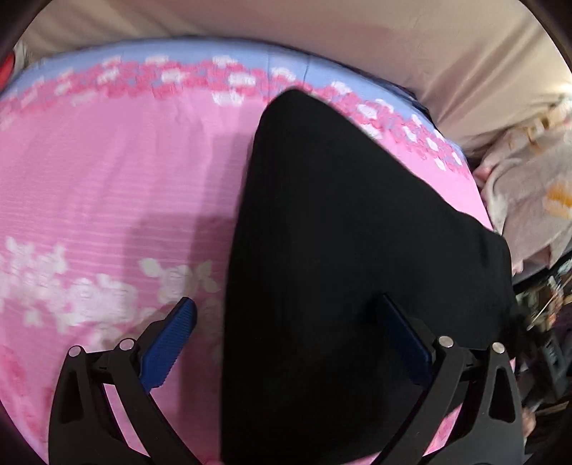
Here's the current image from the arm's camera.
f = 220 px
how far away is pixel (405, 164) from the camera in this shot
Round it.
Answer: 0.27 m.
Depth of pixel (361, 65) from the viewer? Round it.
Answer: 0.32 m.
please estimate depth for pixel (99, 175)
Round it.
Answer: 0.12 m.
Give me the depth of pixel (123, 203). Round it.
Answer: 0.12 m.
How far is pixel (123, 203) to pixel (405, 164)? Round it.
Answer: 0.32 m.
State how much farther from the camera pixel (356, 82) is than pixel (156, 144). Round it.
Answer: 0.19 m.
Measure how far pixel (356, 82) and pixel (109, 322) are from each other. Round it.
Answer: 0.48 m.
